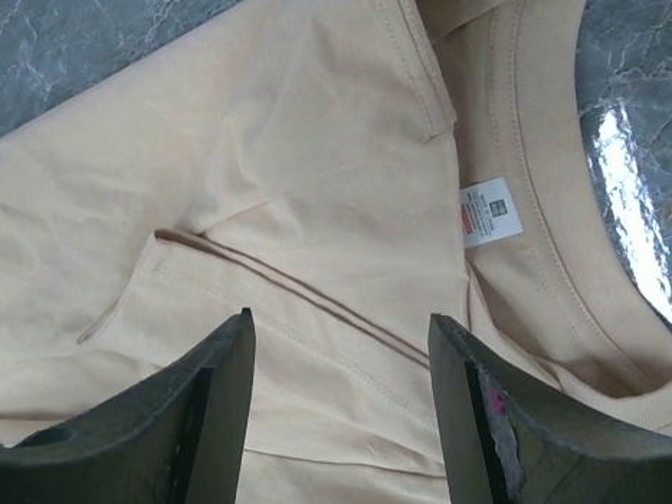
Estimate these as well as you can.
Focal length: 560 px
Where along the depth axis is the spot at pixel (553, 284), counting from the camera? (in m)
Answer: About 0.223m.
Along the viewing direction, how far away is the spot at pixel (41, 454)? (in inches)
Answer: About 2.4in.
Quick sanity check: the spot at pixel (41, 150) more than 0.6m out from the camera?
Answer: No.
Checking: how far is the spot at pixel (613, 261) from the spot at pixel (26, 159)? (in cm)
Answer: About 28.1cm.
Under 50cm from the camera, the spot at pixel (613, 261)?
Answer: Yes.
